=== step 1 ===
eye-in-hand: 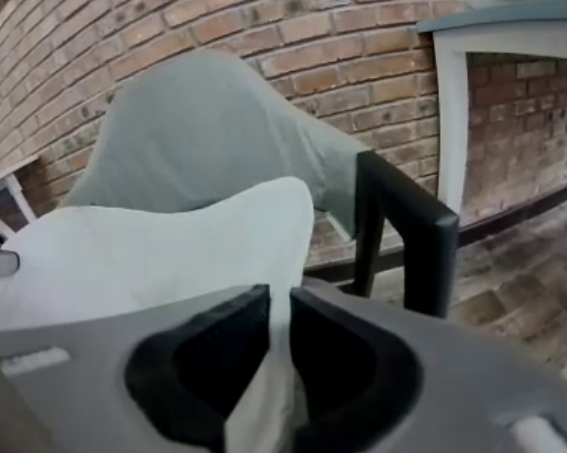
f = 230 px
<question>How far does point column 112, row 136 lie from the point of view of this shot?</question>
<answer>316mm.</answer>
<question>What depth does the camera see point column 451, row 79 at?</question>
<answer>380mm.</answer>
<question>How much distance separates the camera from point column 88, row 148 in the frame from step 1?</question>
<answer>524mm.</answer>
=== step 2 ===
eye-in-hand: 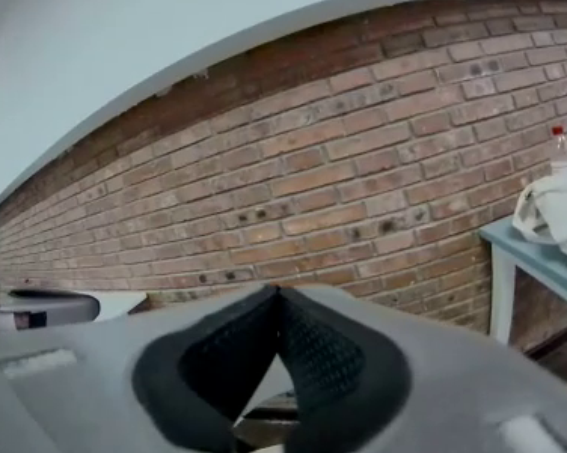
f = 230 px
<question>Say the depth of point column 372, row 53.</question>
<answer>481mm.</answer>
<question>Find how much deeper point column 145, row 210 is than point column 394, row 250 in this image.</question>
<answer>118mm.</answer>
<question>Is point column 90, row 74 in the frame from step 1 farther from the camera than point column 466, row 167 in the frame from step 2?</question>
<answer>No.</answer>
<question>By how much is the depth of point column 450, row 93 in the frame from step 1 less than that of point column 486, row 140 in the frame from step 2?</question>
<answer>91mm.</answer>
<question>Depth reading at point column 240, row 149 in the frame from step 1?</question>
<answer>332mm.</answer>
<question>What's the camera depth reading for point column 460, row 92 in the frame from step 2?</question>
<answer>470mm.</answer>
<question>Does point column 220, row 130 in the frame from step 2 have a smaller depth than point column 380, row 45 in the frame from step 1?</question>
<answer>No.</answer>
